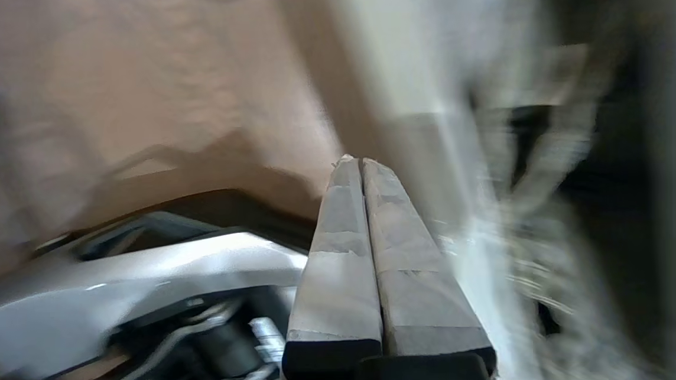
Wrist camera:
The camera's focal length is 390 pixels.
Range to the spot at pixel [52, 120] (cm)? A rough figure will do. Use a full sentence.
By my estimate, the spot at pixel [52, 120] is 73cm from the camera.

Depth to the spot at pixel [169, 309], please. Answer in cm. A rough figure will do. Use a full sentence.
From the lens, the spot at pixel [169, 309] is about 62cm away.

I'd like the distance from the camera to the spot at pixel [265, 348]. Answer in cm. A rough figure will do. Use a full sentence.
Relative to the camera, the spot at pixel [265, 348] sits at a depth of 64cm.

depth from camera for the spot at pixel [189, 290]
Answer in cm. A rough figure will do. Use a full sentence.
The spot at pixel [189, 290] has a depth from the camera of 57cm.

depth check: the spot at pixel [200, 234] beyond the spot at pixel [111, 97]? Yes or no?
no

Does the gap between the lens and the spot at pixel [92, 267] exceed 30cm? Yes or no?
yes

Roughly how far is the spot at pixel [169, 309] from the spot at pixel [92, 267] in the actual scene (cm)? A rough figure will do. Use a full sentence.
The spot at pixel [169, 309] and the spot at pixel [92, 267] sit about 13cm from each other.

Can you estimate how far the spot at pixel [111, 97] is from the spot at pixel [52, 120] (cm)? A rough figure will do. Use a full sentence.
The vector from the spot at pixel [52, 120] to the spot at pixel [111, 97] has a length of 13cm.

